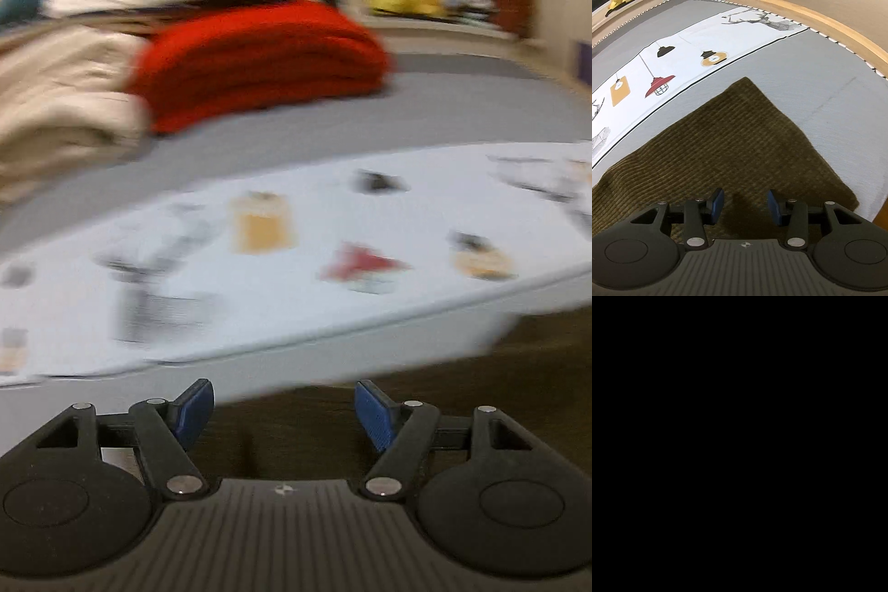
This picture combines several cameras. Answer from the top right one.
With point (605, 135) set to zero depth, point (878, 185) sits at -10.5 centimeters.
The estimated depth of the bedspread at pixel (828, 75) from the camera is 28.9 centimeters.
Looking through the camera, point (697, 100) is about 29.1 centimeters away.
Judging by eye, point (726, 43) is 37.1 centimeters from the camera.
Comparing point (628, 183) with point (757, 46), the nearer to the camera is point (628, 183).
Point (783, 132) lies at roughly 18.6 centimeters from the camera.
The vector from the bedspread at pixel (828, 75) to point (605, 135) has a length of 48.7 centimeters.
